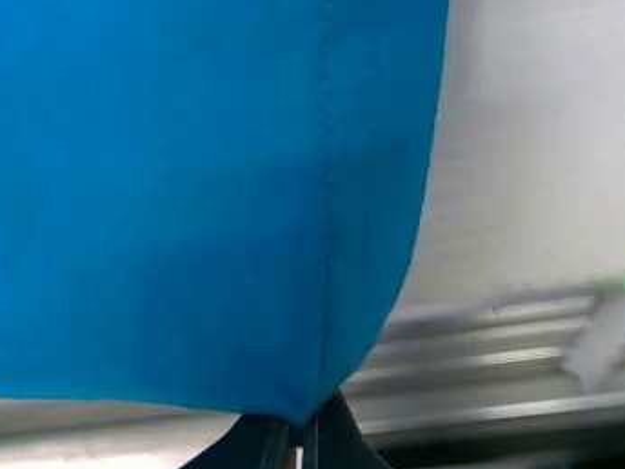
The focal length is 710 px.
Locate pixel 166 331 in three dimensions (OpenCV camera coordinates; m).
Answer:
(-0.033, 0.022, 0.161)

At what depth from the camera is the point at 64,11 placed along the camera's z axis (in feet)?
0.431

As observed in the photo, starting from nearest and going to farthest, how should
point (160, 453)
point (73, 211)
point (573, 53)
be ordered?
point (573, 53), point (73, 211), point (160, 453)

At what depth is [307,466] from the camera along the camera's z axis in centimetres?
9.8

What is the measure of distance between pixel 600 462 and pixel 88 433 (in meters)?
0.149

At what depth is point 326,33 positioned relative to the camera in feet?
0.420

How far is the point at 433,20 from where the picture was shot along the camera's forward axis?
12.7 cm

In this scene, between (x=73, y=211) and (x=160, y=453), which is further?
(x=160, y=453)

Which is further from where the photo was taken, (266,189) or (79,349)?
(79,349)

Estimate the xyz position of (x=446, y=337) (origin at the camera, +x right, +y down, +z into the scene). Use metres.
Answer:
(0.037, 0.028, 0.193)

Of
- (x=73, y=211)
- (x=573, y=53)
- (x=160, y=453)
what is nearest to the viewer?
(x=573, y=53)

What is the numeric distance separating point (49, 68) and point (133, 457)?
11.6 centimetres

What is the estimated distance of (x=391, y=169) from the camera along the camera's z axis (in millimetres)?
140

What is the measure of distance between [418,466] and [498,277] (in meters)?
0.078

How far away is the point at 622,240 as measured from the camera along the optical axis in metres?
0.153

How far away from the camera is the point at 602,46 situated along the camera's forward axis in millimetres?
129

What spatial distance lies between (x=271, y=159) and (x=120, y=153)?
0.098 feet

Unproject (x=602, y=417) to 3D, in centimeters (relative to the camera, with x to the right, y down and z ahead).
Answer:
(7.8, 4.9, 18.4)

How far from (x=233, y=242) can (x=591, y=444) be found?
11.4 centimetres

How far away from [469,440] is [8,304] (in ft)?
0.422

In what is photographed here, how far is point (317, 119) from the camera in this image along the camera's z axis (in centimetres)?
13.5

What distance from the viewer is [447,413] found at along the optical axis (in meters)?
0.191

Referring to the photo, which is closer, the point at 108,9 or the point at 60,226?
the point at 108,9
